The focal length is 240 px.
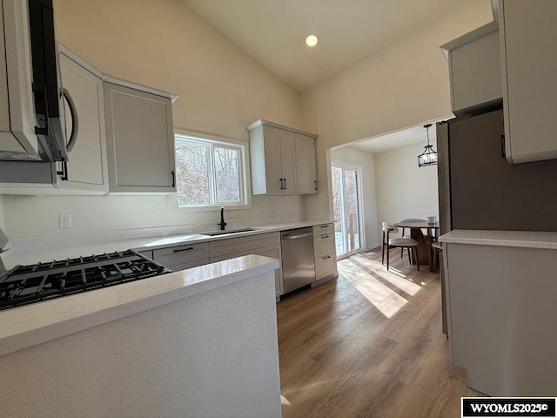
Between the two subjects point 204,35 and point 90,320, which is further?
point 204,35

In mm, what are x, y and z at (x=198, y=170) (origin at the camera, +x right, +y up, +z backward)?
(-1006, 489, -3025)

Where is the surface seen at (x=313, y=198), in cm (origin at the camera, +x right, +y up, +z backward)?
(61, 17, -415)

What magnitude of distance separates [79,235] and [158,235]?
2.16 ft

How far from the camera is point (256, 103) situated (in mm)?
3643

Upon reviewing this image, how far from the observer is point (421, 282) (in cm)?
332

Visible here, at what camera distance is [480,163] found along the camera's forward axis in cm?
167

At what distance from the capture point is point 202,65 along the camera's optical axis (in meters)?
3.06

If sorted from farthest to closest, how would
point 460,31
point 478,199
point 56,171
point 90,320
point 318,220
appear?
1. point 318,220
2. point 460,31
3. point 478,199
4. point 56,171
5. point 90,320

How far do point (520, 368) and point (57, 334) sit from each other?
2010mm

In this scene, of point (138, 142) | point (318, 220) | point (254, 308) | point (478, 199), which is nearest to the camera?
point (254, 308)

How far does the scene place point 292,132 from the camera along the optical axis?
368cm

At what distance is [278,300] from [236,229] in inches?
41.0

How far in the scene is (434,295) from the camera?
285 centimetres

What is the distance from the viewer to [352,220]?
568 cm

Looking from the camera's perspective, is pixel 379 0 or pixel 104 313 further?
pixel 379 0

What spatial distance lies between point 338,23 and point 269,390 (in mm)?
3696

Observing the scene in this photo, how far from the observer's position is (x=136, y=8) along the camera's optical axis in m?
2.54

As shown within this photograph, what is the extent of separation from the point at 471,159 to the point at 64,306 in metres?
2.27

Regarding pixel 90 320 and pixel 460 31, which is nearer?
pixel 90 320

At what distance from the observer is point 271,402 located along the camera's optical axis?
905 mm

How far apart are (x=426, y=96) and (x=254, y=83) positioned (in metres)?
2.34

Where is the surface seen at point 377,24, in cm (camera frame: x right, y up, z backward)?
(121, 226, -294)
